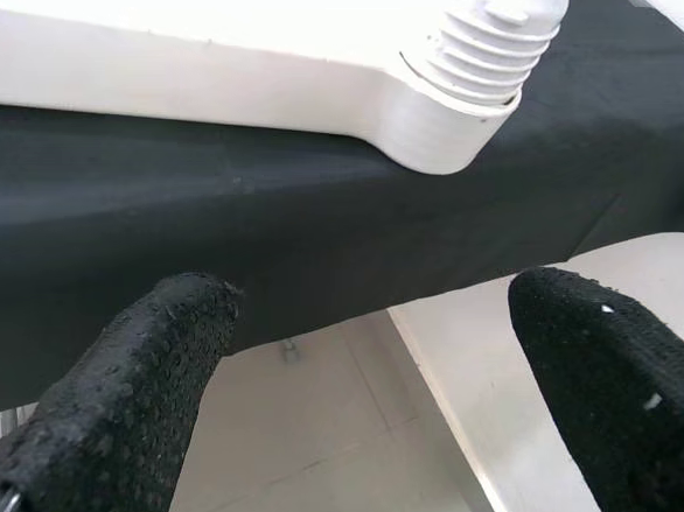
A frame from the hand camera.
dist the spot at (117, 138) to the ribbed socket at (475, 58) - 5 in.
the ribbed socket at (475, 58) distance from viewpoint - 7 in.
estimated depth of the spot at (571, 345) - 3 in.
the spot at (442, 34) camera distance - 7 in.
the spot at (538, 216) range from camera - 11 in.
farther item, the spot at (57, 400) vs the spot at (117, 138) - The spot at (117, 138).
shallower of the spot at (636, 441) and the spot at (323, 481) - The spot at (636, 441).
3D distance between the spot at (571, 345) and the spot at (442, 34) - 5 in.
